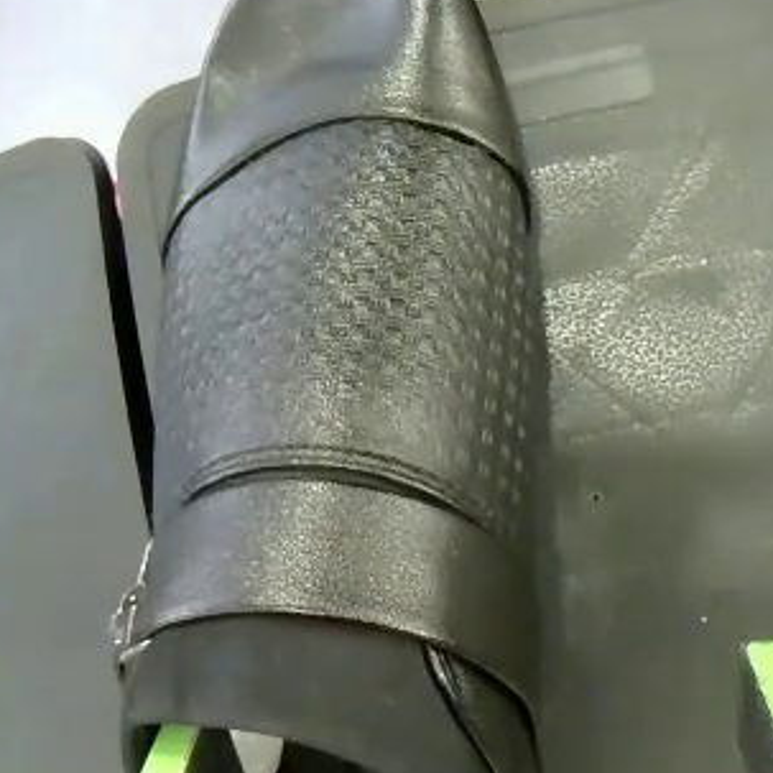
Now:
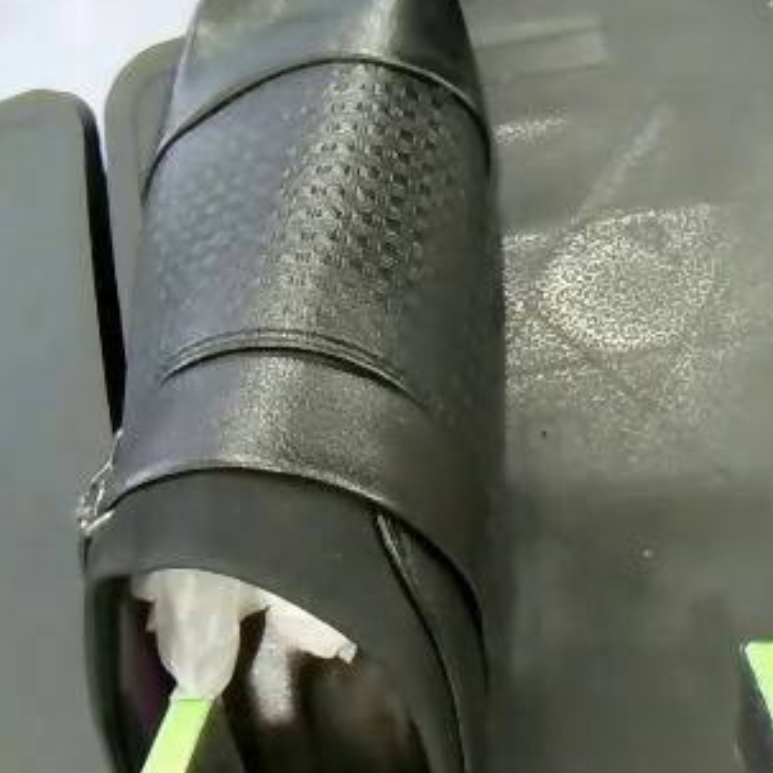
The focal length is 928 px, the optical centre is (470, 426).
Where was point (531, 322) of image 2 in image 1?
[578, 381]
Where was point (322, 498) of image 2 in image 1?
[368, 638]
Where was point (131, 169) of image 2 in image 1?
[149, 226]
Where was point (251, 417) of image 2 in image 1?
[288, 552]
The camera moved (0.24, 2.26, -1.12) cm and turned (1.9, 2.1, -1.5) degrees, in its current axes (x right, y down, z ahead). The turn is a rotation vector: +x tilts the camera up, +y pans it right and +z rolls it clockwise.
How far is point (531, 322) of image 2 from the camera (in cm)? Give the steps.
In image 1: (578, 381)
Lens distortion: small
Corrected for the turn = (578, 381) rotated by (-1.9, -2.1, 1.5) degrees = (544, 414)
Disparity in y = 414 - 322 = 92 px
Pixels from centre = 414 - 426 = -12 px
Depth = (focal length × move down - pixels from centre × move ahead) / disparity = (928 × 2.26 - (-12) × (-1.12)) / 92 = (2097.28 - 13.44) / 92 = 2083.84 / 92 = 22.7 cm
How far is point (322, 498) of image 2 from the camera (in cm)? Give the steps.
In image 1: (368, 638)
Lens distortion: small
Corrected for the turn = (368, 638) rotated by (-1.9, -2.1, 1.5) degrees = (326, 669)
Disparity in y = 669 - 498 = 171 px
Pixels from centre = 669 - 426 = 243 px
Depth = (focal length × move down - pixels from centre × move ahead) / disparity = (928 × 2.26 - 243 × (-1.12)) / 171 = (2097.28 - (-272.16)) / 171 = 2369.44 / 171 = 13.9 cm
